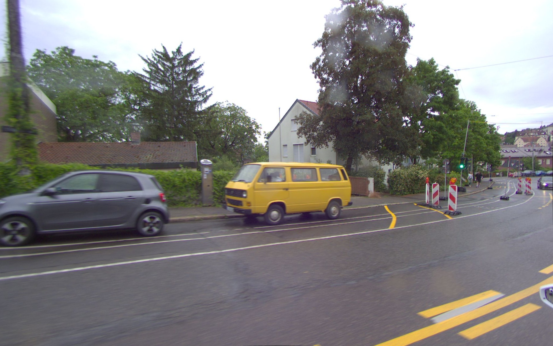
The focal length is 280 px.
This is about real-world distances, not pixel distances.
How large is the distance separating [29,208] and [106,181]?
1425 mm

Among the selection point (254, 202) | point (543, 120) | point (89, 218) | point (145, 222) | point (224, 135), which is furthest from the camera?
point (224, 135)

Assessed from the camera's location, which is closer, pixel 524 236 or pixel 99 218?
pixel 99 218

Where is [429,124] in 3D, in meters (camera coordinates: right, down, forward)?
(14.17, -4.53, 26.75)

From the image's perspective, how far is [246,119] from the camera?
54.1 meters

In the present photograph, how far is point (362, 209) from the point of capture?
1194 centimetres

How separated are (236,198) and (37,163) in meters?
6.56

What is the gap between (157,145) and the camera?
77.0ft

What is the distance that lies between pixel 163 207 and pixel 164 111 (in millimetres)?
30603

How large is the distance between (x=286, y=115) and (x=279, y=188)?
25.0 m

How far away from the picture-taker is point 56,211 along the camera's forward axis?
5.98 m

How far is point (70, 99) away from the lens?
84.8 feet

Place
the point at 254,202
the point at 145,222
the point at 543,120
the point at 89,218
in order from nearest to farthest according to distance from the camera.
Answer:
the point at 89,218, the point at 145,222, the point at 254,202, the point at 543,120

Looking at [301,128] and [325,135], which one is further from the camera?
[301,128]

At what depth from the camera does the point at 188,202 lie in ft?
36.6

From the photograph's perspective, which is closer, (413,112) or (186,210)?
(186,210)

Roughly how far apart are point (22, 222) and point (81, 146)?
1898 centimetres

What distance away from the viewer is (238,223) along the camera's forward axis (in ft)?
28.0

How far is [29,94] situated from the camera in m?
8.75

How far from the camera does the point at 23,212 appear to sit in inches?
226

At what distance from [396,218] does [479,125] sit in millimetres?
41308

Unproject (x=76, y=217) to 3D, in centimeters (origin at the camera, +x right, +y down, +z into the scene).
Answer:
(-438, 87, 614)

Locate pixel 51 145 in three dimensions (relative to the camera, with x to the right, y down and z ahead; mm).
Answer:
(-17129, -2122, 21374)
